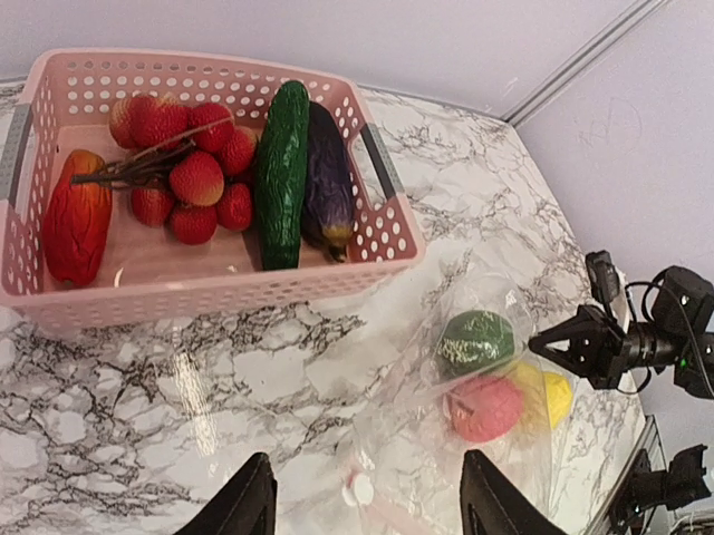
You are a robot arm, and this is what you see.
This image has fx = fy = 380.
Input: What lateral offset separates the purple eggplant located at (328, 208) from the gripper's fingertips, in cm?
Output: left 3.1 centimeters
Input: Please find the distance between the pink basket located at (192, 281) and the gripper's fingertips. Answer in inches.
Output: 5.6 inches
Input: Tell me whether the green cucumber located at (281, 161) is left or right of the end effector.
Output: left
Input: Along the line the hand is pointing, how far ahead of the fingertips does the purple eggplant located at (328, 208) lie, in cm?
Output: 24.4 centimeters
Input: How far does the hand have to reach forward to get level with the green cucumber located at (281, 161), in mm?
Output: 213 millimeters
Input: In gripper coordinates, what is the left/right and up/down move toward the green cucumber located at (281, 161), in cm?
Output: left 6.2 centimeters; up 5.3 centimeters
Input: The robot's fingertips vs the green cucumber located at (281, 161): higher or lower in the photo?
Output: lower
